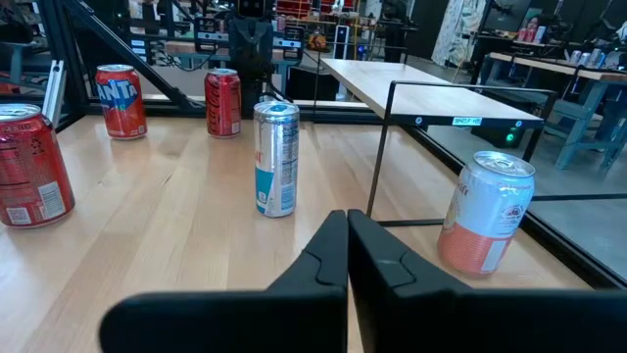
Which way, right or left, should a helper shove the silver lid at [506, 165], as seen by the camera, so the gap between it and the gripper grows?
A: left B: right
B
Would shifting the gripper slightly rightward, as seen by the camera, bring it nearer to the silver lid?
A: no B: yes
B
